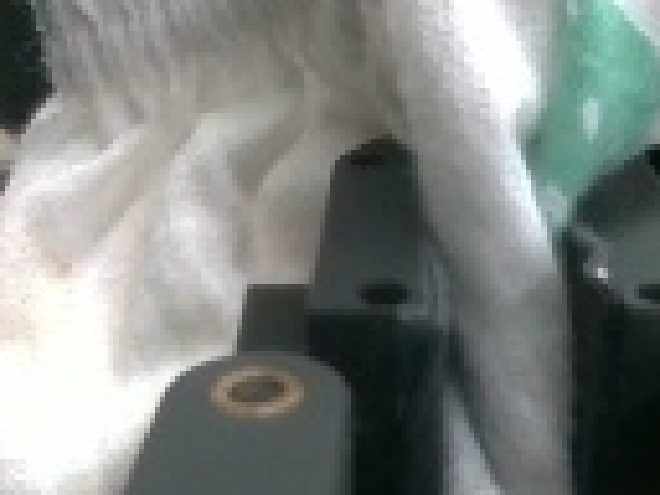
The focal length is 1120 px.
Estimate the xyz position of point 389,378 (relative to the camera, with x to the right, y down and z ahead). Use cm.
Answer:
(0.5, 1.0, 8.5)

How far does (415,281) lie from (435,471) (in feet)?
0.054

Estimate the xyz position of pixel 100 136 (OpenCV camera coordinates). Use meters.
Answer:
(-0.027, -0.013, 0.138)

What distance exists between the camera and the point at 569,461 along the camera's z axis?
0.311ft

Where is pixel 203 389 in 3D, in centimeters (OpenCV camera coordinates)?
(-0.9, 1.0, 7.8)

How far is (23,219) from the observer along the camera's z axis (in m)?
0.136

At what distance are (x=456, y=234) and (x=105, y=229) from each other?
0.170 ft

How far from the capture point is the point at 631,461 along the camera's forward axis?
8.8 centimetres

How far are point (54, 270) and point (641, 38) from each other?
2.79 inches

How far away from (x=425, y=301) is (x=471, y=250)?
12 mm

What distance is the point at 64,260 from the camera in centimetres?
13.3

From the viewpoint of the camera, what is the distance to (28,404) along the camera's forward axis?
4.75 inches

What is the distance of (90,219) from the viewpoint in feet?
0.439

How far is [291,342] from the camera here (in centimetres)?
9.1

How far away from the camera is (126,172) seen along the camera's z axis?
0.440 ft

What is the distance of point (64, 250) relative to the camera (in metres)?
0.133
